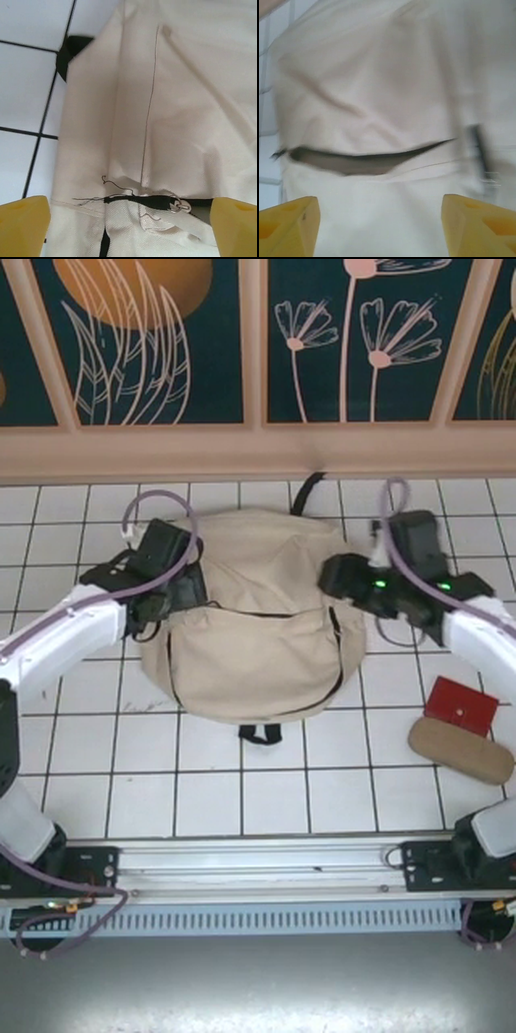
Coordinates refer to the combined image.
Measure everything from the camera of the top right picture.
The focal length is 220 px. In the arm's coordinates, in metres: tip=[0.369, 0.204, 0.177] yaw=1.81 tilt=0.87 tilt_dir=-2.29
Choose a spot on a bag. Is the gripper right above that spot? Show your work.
Bag: pixel (381, 74)
Where the gripper would land: (467, 186)
Offset right in the image ≈ -0.064 m
Offset up in the image ≈ 0.118 m
Image right, in the arm's axes = (cos(yaw), sin(yaw)) = (cos(1.81), sin(1.81)) = (-0.237, 0.972)
Image up, in the arm's axes = (-sin(yaw), cos(yaw)) = (-0.972, -0.237)
Move = offset right × image right + offset up × image up = -0.064 × (-0.237, 0.972) + 0.118 × (-0.972, -0.237) = (-0.100, -0.090) m
New position = tip + move = (0.369, 0.204) + (-0.100, -0.090) = (0.269, 0.114) m
Length of the move = √((-0.100)² + (-0.090)²) = 0.135 m
Lined up (within 0.02 m)? 0.135 ≥ 0.02, so no
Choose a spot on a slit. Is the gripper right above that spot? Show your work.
Slit: pixel (364, 160)
Where the gripper would land: (467, 186)
Offset right in the image ≈ -0.100 m
Offset up in the image ≈ 0.029 m
Image right, in the arm's axes = (cos(yaw), sin(yaw)) = (cos(1.81), sin(1.81)) = (-0.237, 0.972)
Image up, in the arm's axes = (-sin(yaw), cos(yaw)) = (-0.972, -0.237)
Move = offset right × image right + offset up × image up = -0.100 × (-0.237, 0.972) + 0.029 × (-0.972, -0.237) = (-0.004, -0.104) m
New position = tip + move = (0.369, 0.204) + (-0.004, -0.104) = (0.365, 0.100) m
Length of the move = √((-0.004)² + (-0.104)²) = 0.104 m
Lined up (within 0.02 m)? 0.104 ≥ 0.02, so no
